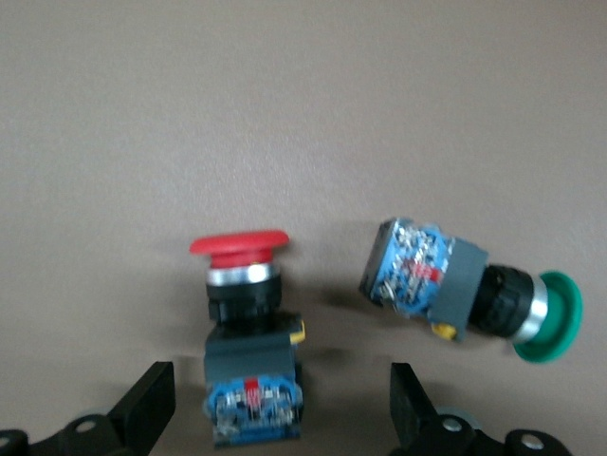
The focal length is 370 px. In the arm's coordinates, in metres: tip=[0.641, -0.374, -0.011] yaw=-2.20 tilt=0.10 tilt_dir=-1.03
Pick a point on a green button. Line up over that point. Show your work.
Green button: at (465, 290)
Spot straight below the gripper: (283, 371)
Offset right in the picture ≈ 0.073 m
Offset up in the picture ≈ 0.038 m
Picture right, in the arm's axes = (cos(yaw), sin(yaw)) = (cos(-2.20), sin(-2.20)) = (-0.589, -0.808)
Picture up, in the arm's axes = (-sin(yaw), cos(yaw)) = (0.808, -0.589)
Move = offset right * picture right + offset up * picture up = 0.073 * (-0.589, -0.808) + 0.038 * (0.808, -0.589) = (-0.012, -0.081) m
New position = tip + move = (0.641, -0.374) + (-0.012, -0.081) = (0.629, -0.455) m
Distance to move = sqrt((-0.012)^2 + (-0.081)^2) = 0.082 m
Lined up to begin with (within 0.02 m)? 0.082 >= 0.02, so no
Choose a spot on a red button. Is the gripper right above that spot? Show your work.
Red button: at (248, 332)
Spot straight below the gripper: (283, 371)
Offset right in the picture ≈ -0.012 m
Offset up in the picture ≈ 0.023 m
Picture right, in the arm's axes = (cos(yaw), sin(yaw)) = (cos(-2.20), sin(-2.20)) = (-0.589, -0.808)
Picture up, in the arm's axes = (-sin(yaw), cos(yaw)) = (0.808, -0.589)
Move = offset right * picture right + offset up * picture up = -0.012 * (-0.589, -0.808) + 0.023 * (0.808, -0.589) = (0.026, -0.004) m
New position = tip + move = (0.641, -0.374) + (0.026, -0.004) = (0.667, -0.378) m
Distance to move = sqrt(0.026^2 + (-0.004)^2) = 0.026 m
Lined up (within 0.02 m)? 0.026 >= 0.02, so no
